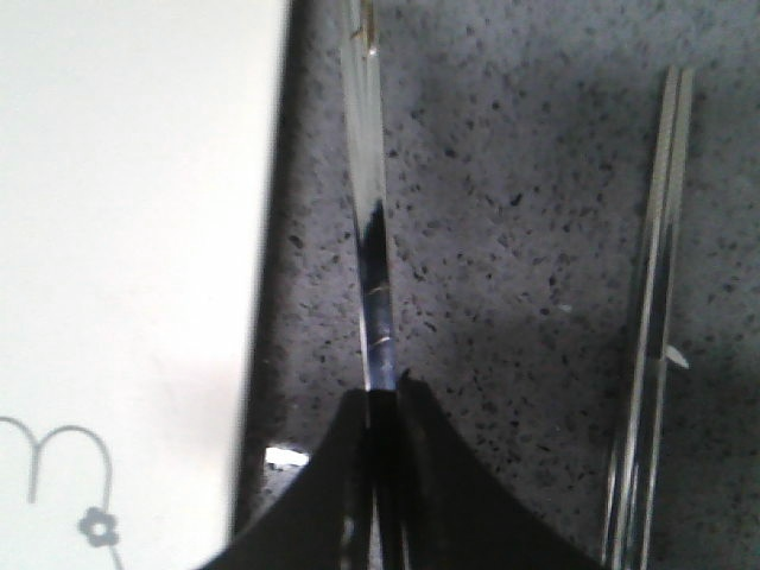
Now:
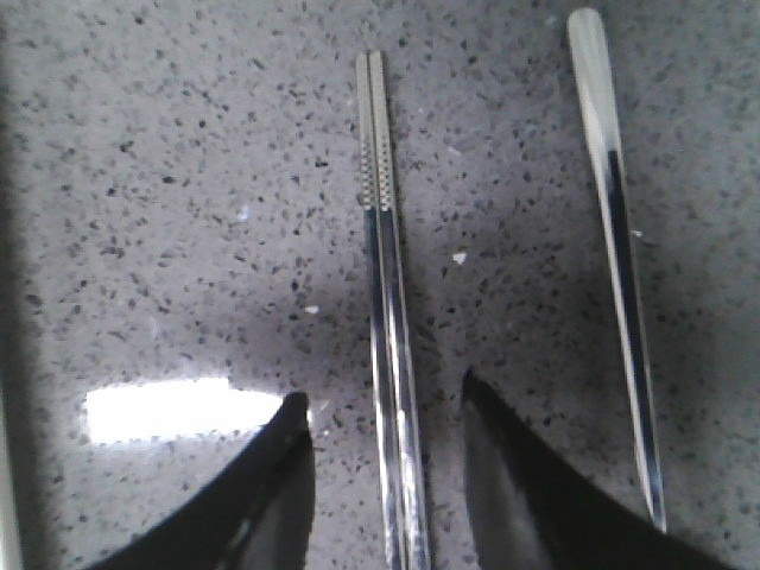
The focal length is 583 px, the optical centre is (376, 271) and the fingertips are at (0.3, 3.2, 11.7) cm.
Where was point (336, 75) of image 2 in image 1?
[640, 83]
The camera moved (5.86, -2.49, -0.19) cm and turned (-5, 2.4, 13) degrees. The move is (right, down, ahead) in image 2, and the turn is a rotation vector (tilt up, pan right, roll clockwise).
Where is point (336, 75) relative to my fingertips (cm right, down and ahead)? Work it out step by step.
In image 1: (640, 83)
Lens distortion: small
With the camera's turn undone = (640, 83) rotated by (5, -2.4, -13) degrees = (565, -25)
Parallax in x = 565 - 336 = 229 px
Pixels from centre = 565 - 376 = 189 px
Depth = (focal length · move right - pixels from centre · move ahead) / parallax = (583 · 5.86 - 189 · (-0.19)) / 229 = (3416.38 - (-35.91)) / 229 = 3452.29 / 229 = 15.1 cm
Right of the camera = (x - centre x) · depth / focal length = (336 - 376) · 15.1 / 583 = -1.0 cm
Down from the camera = (y - centre y) · depth / focal length = (75 - 271) · 15.1 / 583 = -5.1 cm
Offset = (right, down, depth) - fingertips = (-1.0, -5.1, 15.1) - (0.3, 3.2, 11.7) = (-1.3, -8.3, 3.4) cm
Between the fingers? no
